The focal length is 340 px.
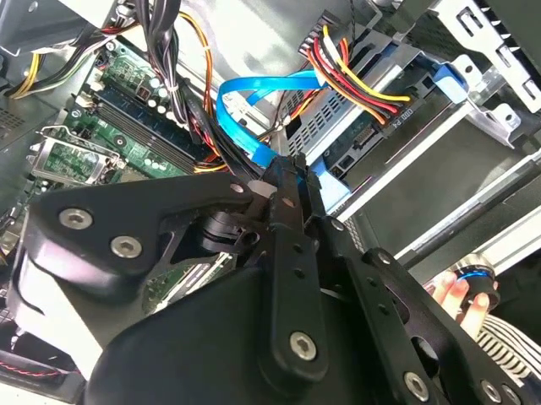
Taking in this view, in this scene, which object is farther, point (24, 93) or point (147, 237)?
point (24, 93)

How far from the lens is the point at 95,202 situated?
0.076 metres

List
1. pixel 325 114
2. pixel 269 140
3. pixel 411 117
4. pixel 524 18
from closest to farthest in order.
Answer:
pixel 524 18
pixel 411 117
pixel 325 114
pixel 269 140

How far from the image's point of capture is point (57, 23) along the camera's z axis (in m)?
0.177

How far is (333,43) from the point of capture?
0.166 meters

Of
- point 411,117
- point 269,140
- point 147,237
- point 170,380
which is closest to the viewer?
point 170,380

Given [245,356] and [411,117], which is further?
[411,117]

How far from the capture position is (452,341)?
0.090 metres

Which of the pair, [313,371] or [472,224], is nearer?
[313,371]

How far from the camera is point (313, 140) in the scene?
19.5cm

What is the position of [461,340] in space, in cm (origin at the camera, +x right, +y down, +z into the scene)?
(5.2, 3.8, 9.0)

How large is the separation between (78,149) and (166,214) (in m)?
0.263

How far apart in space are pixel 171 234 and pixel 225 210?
0.019 meters

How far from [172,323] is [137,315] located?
11mm

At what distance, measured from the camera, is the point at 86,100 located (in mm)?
277

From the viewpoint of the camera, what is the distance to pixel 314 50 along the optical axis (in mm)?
166

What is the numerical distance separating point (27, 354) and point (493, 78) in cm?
37.7

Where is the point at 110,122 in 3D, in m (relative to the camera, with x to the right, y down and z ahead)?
(-0.141, -0.070, 0.297)

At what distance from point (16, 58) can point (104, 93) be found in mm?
86

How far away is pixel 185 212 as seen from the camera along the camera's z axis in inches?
3.57

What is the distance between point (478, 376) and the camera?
80 mm

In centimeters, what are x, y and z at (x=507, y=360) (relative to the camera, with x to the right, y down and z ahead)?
(48.9, 32.8, 67.9)

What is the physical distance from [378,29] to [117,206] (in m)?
0.212
